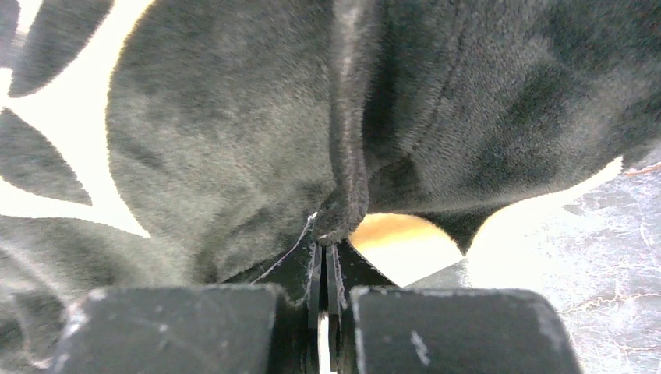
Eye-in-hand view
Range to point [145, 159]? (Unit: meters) 0.131m
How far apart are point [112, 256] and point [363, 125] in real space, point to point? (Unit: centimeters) 14.4cm
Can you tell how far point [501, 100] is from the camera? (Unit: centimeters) 12.1cm
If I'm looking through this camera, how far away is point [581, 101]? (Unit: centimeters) 11.9cm
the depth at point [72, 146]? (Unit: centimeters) 12.5cm
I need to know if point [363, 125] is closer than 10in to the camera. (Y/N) Y
